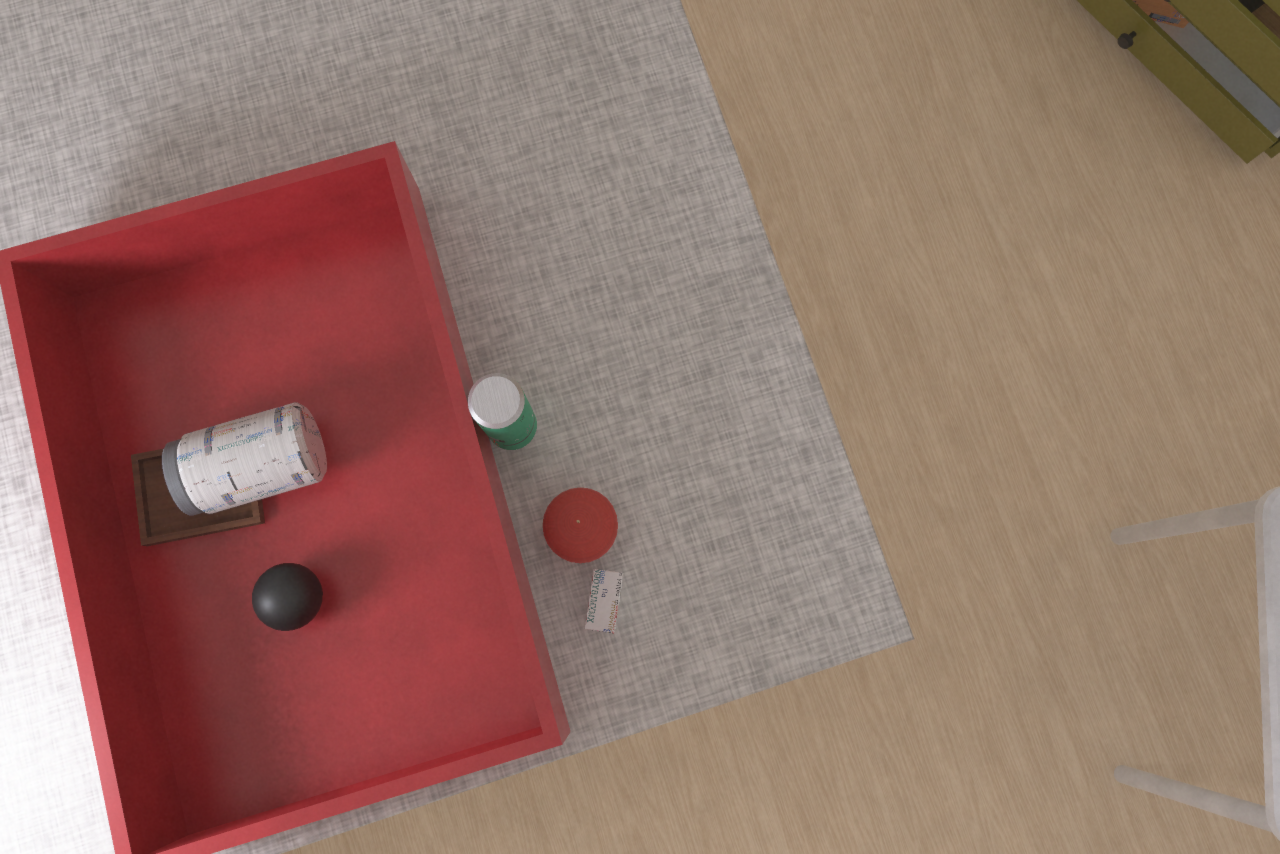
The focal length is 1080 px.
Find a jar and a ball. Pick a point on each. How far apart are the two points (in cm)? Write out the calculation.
Jar: at (244, 460), depth ≈ 103.8 cm
Ball: at (287, 596), depth ≈ 103.5 cm
Offset in the image plane ≈ 13.7 cm
Depth offset = 103.8 − 103.5 = 0.3 cm
Total distance = √(offset in the image plane² + depth offset²) = √(13.7² + 0.3²) = 13.7 cm
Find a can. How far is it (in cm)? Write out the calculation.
Location: (502, 411)
Edge pixels: (479, 423), (526, 400)
Apparent size = √((526 − 479)² + (423 − 400)²) = 52 px
Actual size ≈ 4.9 cm
Depth = focal length × actual size ÷ apparent size = 1080 × 4.9 ÷ 52 = 101.8 cm
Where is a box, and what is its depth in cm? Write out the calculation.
Location: (604, 601)
Edge pixels: (599, 630), (608, 571)
Apparent size = √((608 − 599)² + (630 − 571)²) = 60 px
Actual size ≈ 5.9 cm
Depth = focal length × actual size ÷ apparent size = 1080 × 5.9 ÷ 60 = 106.2 cm
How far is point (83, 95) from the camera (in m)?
1.201
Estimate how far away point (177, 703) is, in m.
1.080
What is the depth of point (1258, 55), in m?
1.664
